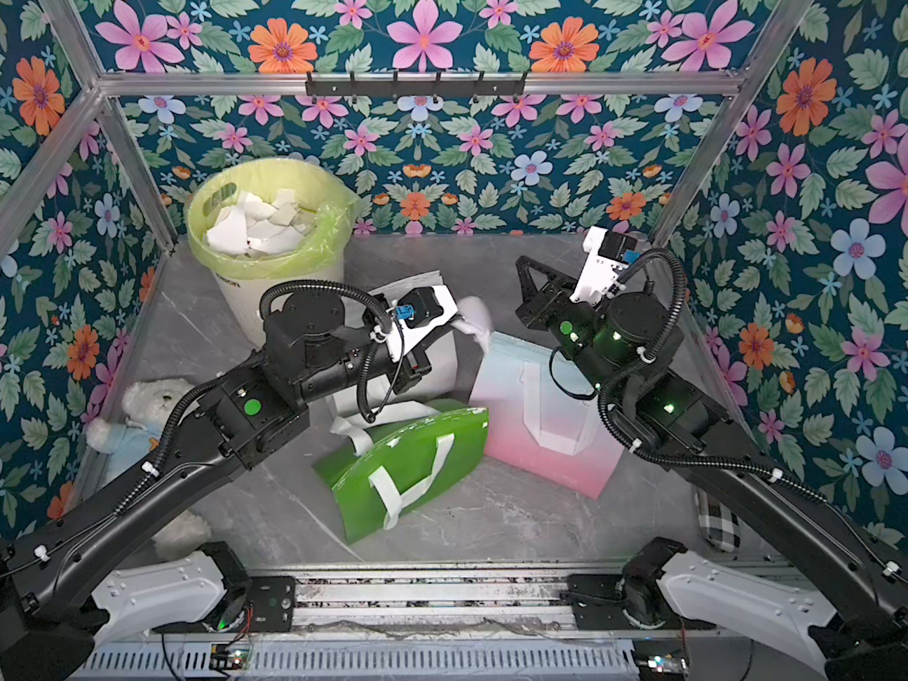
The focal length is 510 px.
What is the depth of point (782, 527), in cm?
44.4
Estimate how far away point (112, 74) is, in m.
0.949
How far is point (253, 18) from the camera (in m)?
0.867
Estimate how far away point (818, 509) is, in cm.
44.0
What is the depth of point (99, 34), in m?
0.894
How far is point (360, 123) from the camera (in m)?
1.034
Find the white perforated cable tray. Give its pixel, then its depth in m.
(558, 660), 0.713 m
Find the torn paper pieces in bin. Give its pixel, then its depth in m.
(278, 226), 0.907 m
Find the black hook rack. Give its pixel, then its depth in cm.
(390, 89), 93.8 cm
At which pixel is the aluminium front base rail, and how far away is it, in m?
(353, 609), 0.764 m
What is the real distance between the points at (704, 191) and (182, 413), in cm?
112.3
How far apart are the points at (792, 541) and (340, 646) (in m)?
0.578
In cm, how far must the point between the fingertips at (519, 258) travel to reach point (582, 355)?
16.3
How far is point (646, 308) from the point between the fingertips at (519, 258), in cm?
20.1
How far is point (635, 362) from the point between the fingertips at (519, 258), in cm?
23.0
